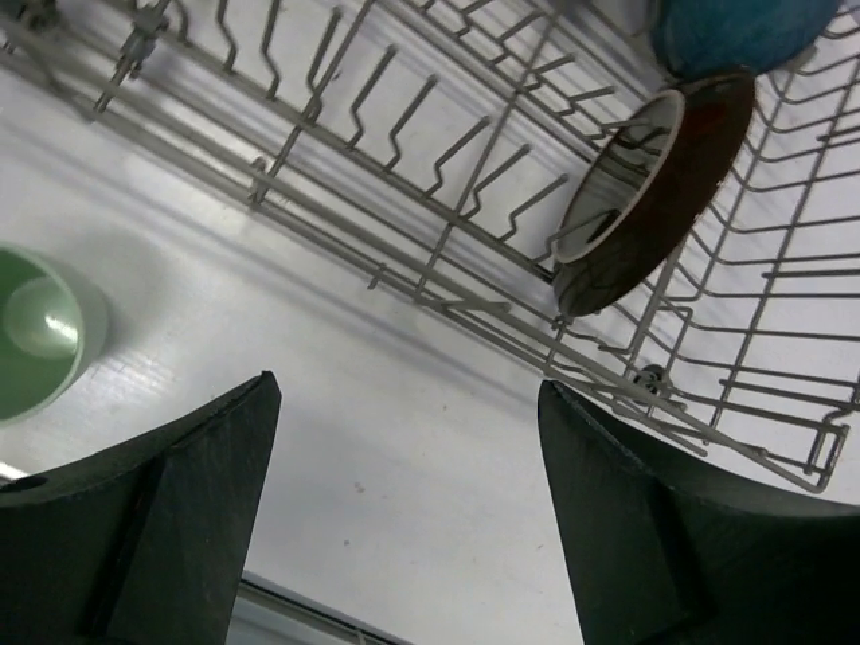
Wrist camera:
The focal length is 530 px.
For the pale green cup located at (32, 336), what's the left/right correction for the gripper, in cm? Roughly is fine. left by 22 cm
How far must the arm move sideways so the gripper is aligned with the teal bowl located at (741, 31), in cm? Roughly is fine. right by 20 cm
